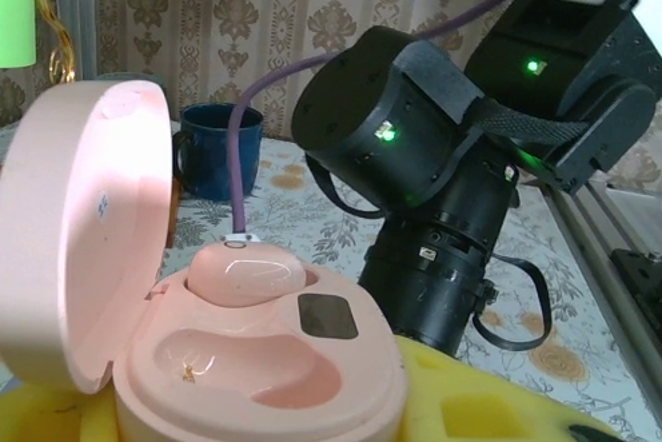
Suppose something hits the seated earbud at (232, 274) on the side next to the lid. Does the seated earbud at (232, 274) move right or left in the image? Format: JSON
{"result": "right"}
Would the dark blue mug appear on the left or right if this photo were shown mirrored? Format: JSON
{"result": "right"}
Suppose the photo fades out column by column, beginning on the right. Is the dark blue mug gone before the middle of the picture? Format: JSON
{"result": "no"}
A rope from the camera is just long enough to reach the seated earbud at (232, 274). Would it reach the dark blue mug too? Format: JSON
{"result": "no"}
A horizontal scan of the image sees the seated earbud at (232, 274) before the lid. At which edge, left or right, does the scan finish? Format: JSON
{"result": "left"}
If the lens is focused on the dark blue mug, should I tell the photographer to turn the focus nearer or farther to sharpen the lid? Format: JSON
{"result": "nearer"}
